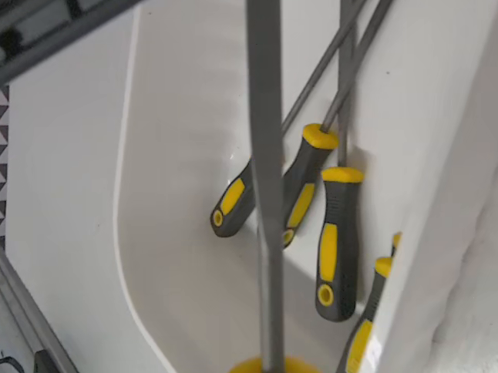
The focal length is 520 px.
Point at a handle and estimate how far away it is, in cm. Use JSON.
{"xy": [337, 295], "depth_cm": 21.9}
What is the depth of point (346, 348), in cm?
21.6
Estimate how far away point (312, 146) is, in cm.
22.4
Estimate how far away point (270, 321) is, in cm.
8.9
